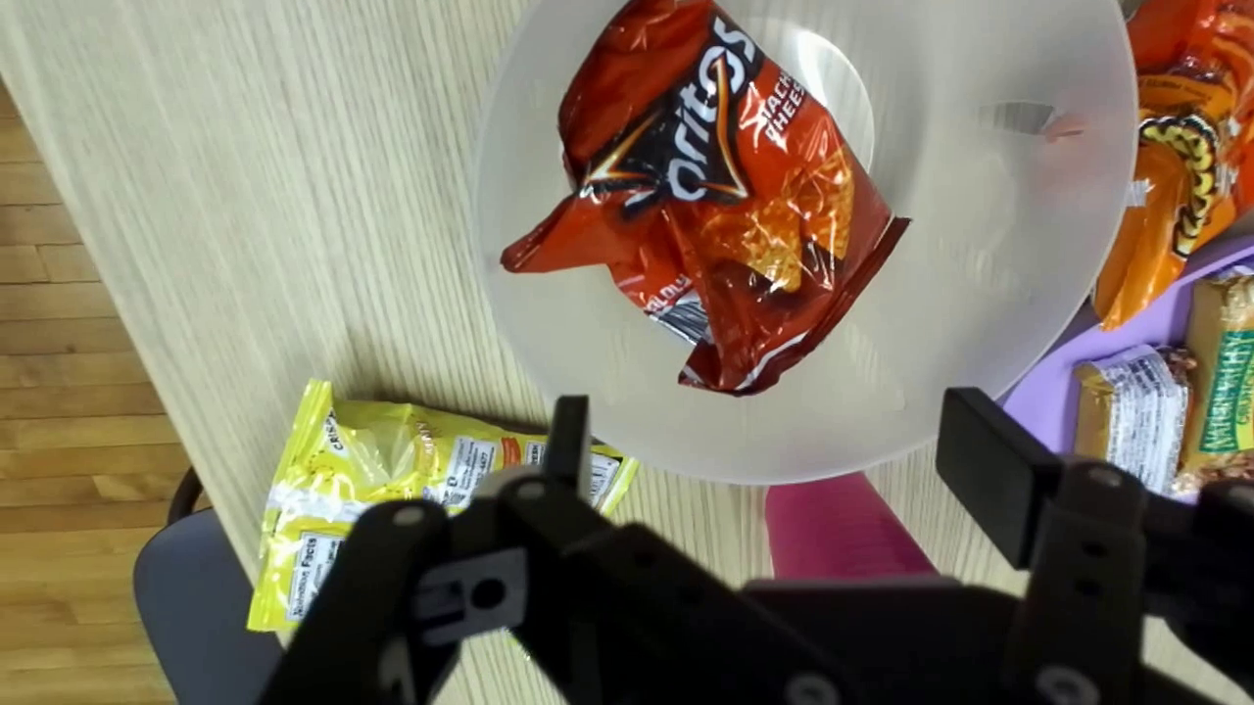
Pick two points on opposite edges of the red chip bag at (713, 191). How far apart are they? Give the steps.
True span ~ 9.2 cm
Edge pixels: (638, 307), (789, 75)
Apparent span = sqrt((789 - 638)**2 + (307 - 75)**2) = 277 px
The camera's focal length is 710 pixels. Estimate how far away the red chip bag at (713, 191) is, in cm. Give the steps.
Distance from the camera = focal length * true span / apparent span = 710 * 9.2 / 277 = 23.6 cm
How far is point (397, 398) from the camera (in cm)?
33.8
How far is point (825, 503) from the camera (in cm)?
33.6
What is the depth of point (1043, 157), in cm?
24.3
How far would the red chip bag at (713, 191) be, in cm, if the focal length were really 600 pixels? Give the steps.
Distance from the camera = focal length * true span / apparent span = 600 * 9.2 / 277 = 19.9 cm
